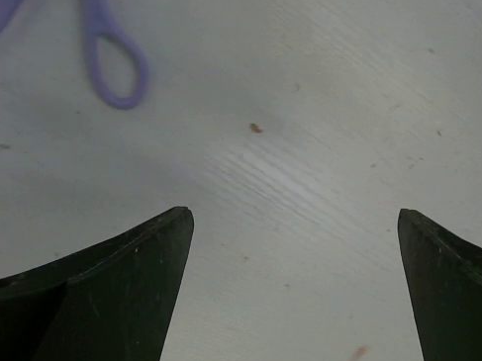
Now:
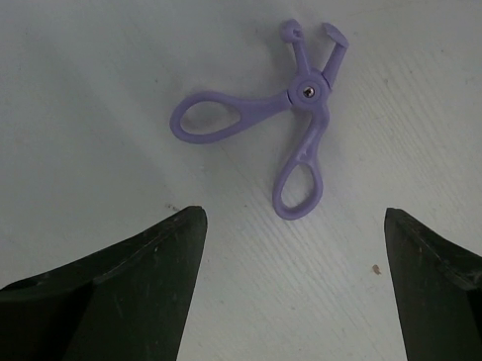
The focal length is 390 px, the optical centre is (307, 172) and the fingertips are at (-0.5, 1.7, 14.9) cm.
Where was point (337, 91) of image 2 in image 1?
out of view
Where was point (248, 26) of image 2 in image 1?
out of view
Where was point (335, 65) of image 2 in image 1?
out of view
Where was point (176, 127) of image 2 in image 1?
out of view
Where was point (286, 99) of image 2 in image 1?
out of view
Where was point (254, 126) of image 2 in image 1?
[21, 9]
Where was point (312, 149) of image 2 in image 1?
[101, 11]
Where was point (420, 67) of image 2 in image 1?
out of view
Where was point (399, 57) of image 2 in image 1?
out of view
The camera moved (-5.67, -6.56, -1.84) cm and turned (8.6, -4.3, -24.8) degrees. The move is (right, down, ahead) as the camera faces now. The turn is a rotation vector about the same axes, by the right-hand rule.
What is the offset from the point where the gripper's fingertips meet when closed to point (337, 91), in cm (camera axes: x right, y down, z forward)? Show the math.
Same point in image 1: out of view, so can't triangulate
Depth ≈ 19.2 cm
Right of the camera = (x − centre x) × depth / focal length = (337 − 307) × 19.2 / 390 = 1.5 cm
Down from the camera = (y − centre y) × depth / focal length = (91 − 172) × 19.2 / 390 = -4.0 cm
From the fingertips = (right, down, depth) − fingertips = (1.5, -4.0, 19.2) − (-0.5, 1.7, 14.9) = (2.0, -5.7, 4.3) cm
Between the fingers? no
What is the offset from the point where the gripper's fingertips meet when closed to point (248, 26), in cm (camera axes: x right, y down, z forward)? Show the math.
Same point in image 1: out of view, so can't triangulate
Depth ≈ 18.0 cm
Right of the camera = (x − centre x) × depth / focal length = (248 − 307) × 18.0 / 390 = -2.7 cm
Down from the camera = (y − centre y) × depth / focal length = (26 − 172) × 18.0 / 390 = -6.7 cm
From the fingertips = (right, down, depth) − fingertips = (-2.7, -6.7, 18.0) − (-0.5, 1.7, 14.9) = (-2.2, -8.4, 3.1) cm
Between the fingers? no
